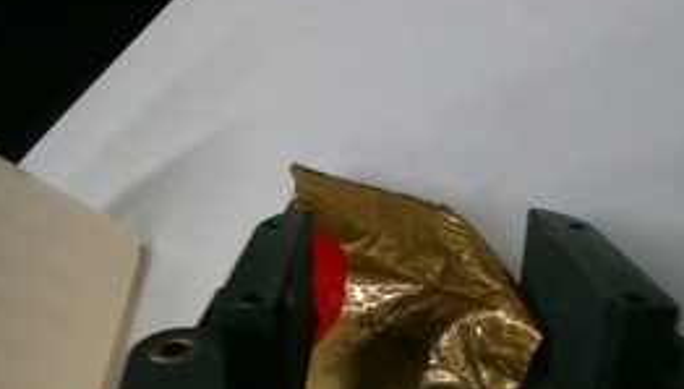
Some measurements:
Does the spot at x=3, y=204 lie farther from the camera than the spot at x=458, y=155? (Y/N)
Y.
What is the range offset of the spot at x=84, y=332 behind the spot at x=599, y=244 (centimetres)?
15
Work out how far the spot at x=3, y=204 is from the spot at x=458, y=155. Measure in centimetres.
18
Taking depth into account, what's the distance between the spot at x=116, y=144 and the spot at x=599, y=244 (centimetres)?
36
